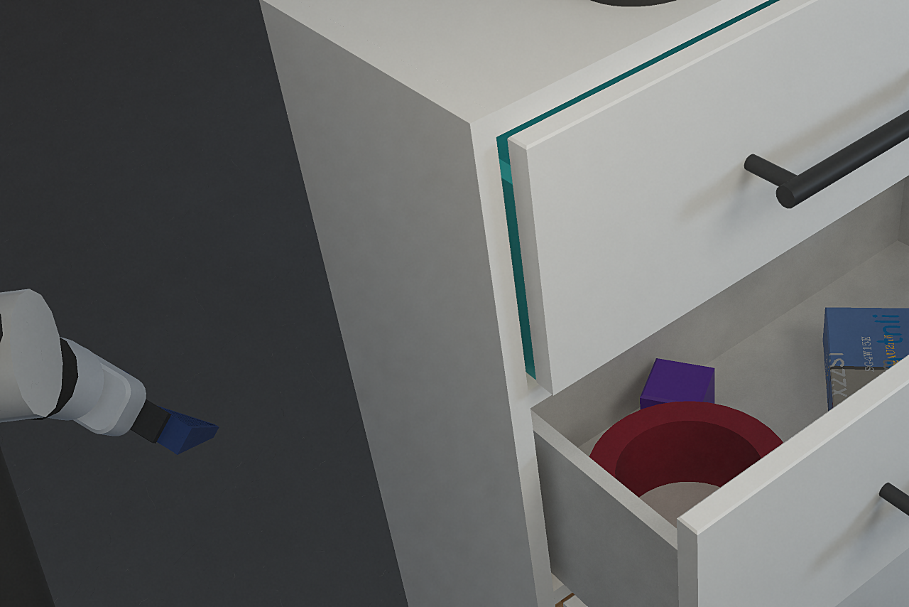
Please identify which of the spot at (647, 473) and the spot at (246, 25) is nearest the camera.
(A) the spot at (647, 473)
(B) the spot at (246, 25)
A
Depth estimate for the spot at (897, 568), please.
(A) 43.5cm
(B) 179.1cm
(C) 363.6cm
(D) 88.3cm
D
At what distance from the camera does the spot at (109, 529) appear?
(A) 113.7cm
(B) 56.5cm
A
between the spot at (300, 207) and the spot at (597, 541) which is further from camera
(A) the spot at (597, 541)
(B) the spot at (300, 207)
B
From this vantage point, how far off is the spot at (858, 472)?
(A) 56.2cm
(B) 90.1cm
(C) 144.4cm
A
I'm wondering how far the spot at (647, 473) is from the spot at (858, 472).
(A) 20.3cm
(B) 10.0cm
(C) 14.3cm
C
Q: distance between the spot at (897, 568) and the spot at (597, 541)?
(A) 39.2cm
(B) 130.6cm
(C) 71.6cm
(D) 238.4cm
A
